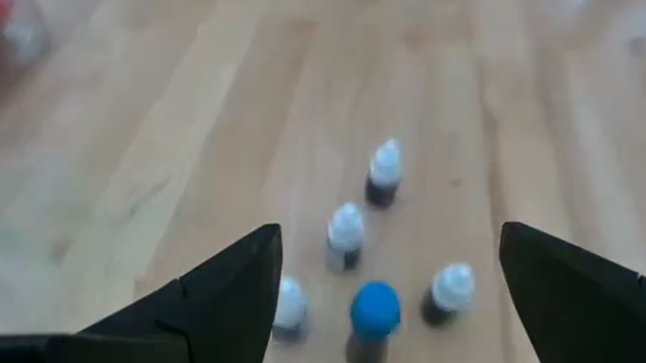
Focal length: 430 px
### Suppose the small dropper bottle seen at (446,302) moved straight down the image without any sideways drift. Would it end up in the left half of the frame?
no

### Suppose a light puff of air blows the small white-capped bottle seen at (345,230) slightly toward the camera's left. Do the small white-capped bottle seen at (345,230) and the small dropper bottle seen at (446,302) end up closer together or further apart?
further apart

